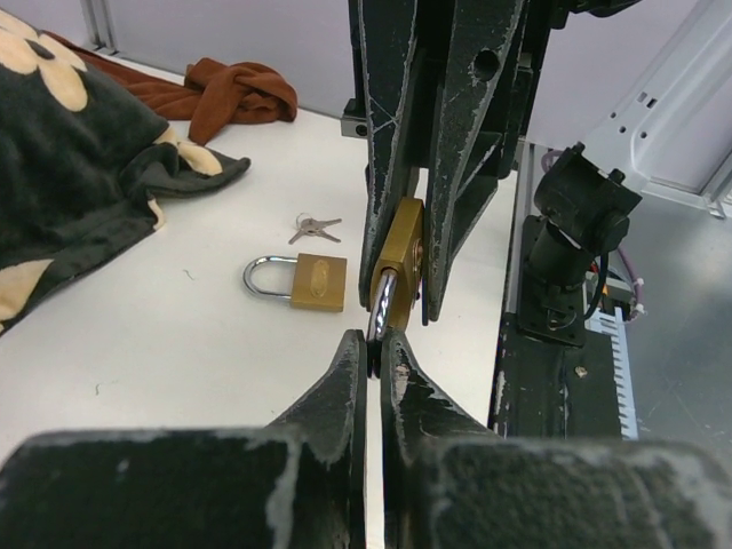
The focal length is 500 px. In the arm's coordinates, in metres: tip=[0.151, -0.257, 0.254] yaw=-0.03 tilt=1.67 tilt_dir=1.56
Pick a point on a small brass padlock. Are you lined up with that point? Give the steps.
Small brass padlock: at (317, 294)
Spot straight below the gripper: (377, 337)
Gap right in the image: about -0.029 m
Gap up in the image: about 0.230 m
Image right, in the arm's axes = (cos(yaw), sin(yaw)) = (cos(-0.03), sin(-0.03)) = (1.000, -0.030)
Image up, in the arm's axes = (-sin(yaw), cos(yaw)) = (0.030, 1.000)
Move = gap right * image right + gap up * image up = -0.029 * (1.000, -0.030) + 0.230 * (0.030, 1.000) = (-0.022, 0.231) m
Goal = tip + move = (0.151, -0.257) + (-0.022, 0.231) = (0.129, -0.026) m
Distance to move = sqrt((-0.022)^2 + 0.231^2) = 0.232 m
Lined up (within 0.02 m)? 0.232 >= 0.02, so no
